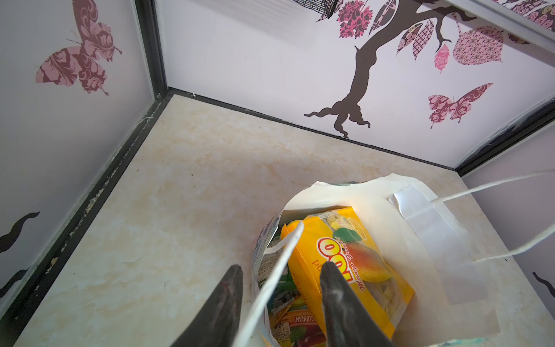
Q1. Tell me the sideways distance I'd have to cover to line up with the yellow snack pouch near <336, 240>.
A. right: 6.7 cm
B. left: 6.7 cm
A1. A. right: 6.7 cm

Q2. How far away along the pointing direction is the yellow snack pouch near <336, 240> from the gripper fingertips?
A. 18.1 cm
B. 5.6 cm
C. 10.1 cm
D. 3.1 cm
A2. C. 10.1 cm

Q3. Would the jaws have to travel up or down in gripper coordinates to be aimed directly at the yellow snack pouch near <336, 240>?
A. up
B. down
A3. B. down

